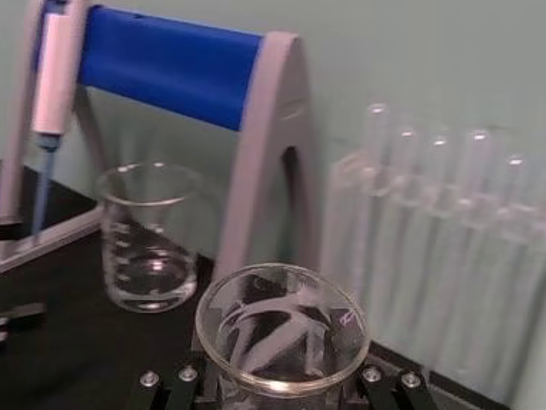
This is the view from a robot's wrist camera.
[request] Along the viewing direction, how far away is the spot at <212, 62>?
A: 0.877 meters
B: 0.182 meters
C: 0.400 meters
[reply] C
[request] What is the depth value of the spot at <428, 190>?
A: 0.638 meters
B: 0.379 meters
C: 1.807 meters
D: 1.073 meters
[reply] B
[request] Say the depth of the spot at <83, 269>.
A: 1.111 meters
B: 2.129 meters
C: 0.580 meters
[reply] C
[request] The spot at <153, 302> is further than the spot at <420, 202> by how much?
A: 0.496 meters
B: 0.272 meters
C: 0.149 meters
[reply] C
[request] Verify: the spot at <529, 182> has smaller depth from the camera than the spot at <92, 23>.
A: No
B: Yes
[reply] B
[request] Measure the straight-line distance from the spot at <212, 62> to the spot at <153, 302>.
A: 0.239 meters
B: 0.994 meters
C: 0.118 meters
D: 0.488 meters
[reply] A
